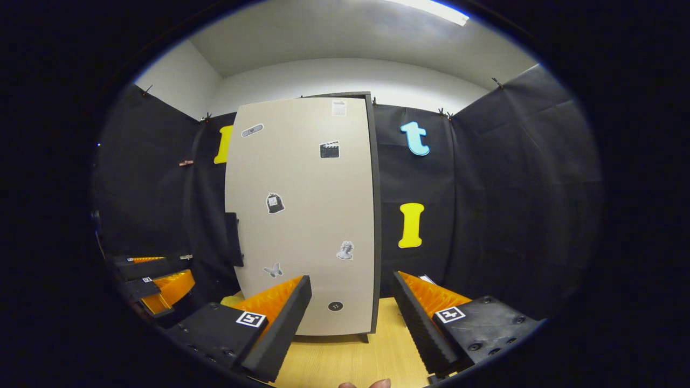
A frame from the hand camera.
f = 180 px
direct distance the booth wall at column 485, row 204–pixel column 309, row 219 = 84.7 centimeters
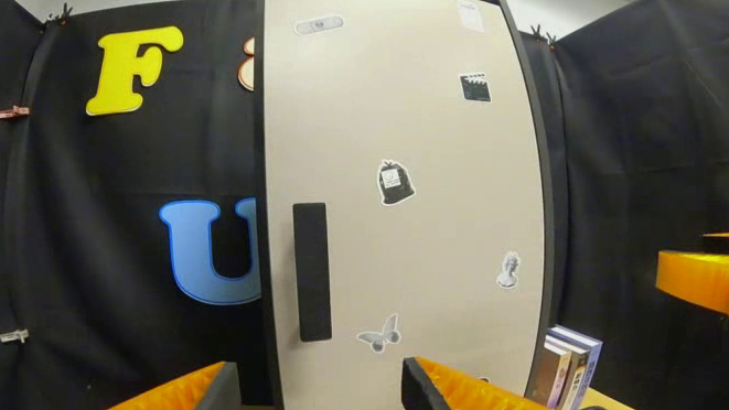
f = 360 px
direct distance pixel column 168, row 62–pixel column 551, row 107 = 137.6 centimeters
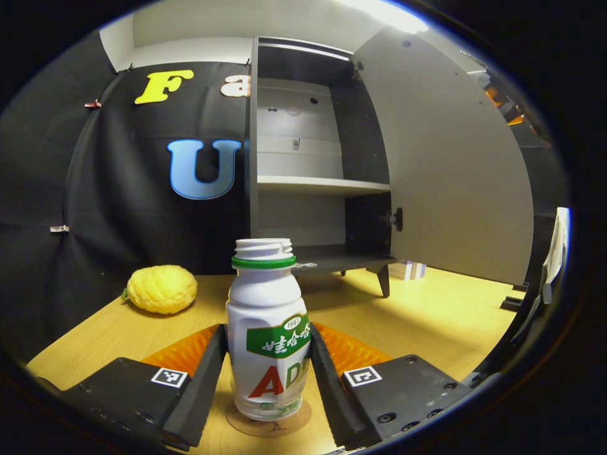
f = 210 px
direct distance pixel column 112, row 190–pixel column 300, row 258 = 81.1 centimeters
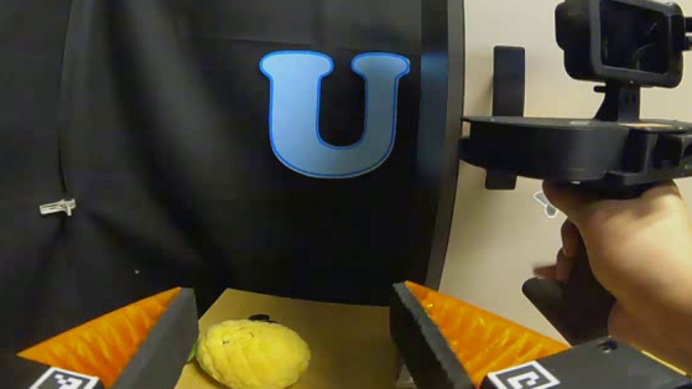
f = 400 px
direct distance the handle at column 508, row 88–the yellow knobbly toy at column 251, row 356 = 54.5 centimeters
